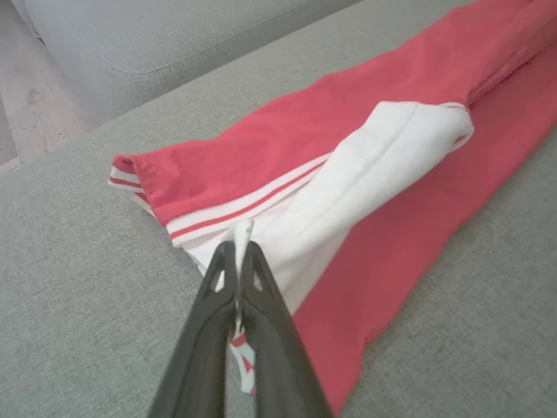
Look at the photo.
In camera coordinates, the spot at pixel x=197, y=176 has a depth of 17.7 centimetres.
The distance between the camera and the spot at pixel x=436, y=90 comes out to 21.7 centimetres.
The picture puts the spot at pixel x=379, y=336 at a depth of 14.4 centimetres.
Given the spot at pixel x=14, y=15 and the spot at pixel x=534, y=58, the farther one from the lens is the spot at pixel x=14, y=15.
